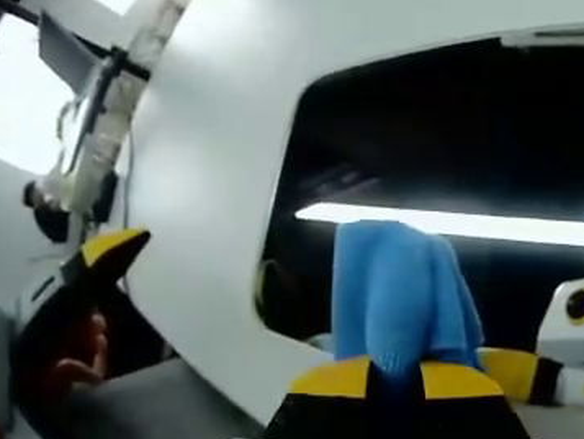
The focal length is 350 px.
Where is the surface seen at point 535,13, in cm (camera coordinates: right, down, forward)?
(11.6, -10.6, 11.8)

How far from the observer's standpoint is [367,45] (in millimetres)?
199

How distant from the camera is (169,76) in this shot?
539 millimetres

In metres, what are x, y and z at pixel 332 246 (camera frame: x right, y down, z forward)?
(0.021, 0.014, 0.174)

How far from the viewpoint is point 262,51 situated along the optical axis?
0.983 feet

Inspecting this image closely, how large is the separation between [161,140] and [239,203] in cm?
26.0

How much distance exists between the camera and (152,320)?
13.02 inches

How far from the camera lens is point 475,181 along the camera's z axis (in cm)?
12.5

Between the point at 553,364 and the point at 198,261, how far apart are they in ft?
0.834

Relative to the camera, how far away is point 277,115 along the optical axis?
9.71 inches

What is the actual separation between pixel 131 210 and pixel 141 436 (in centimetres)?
34.4

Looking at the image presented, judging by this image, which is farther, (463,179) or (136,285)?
(136,285)

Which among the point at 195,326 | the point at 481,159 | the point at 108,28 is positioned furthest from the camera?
the point at 108,28

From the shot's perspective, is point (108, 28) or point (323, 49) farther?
point (108, 28)

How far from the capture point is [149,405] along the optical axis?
8.71 inches

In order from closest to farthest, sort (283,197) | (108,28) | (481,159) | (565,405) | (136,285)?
(565,405) < (481,159) < (283,197) < (136,285) < (108,28)

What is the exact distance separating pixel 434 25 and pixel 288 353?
205mm

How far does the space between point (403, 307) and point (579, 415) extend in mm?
81

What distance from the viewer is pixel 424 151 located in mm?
147

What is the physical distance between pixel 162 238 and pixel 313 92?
224 mm

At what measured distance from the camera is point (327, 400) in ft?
0.282

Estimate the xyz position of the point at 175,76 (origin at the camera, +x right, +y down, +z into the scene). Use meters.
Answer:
(-0.199, -0.223, 0.504)

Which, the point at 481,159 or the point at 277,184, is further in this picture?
the point at 277,184
